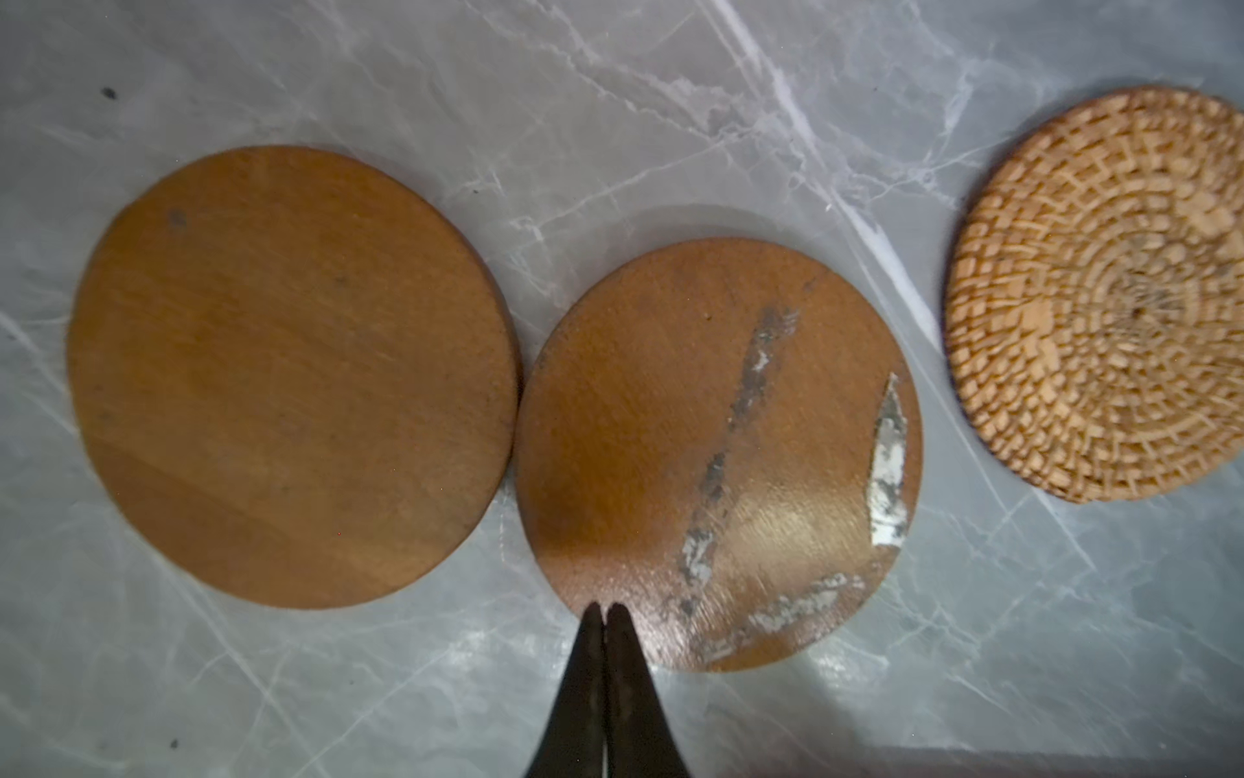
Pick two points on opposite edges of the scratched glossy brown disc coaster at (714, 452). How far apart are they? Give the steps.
Physical size ≈ 11.0 cm
Edge pixels: (546, 342), (893, 562)
Apparent size = sqrt((893 - 546)^2 + (562 - 342)^2) = 411 px
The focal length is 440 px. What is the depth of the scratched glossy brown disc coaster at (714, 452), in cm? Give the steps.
Distance from the camera = focal length * physical size / apparent size = 440 * 11.0 / 411 = 11.8 cm
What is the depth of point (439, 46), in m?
0.113
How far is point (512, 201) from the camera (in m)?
0.117
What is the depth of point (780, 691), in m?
0.136
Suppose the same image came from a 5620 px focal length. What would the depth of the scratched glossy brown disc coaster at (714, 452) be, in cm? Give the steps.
Distance from the camera = focal length * physical size / apparent size = 5620 * 11.0 / 411 = 150.4 cm
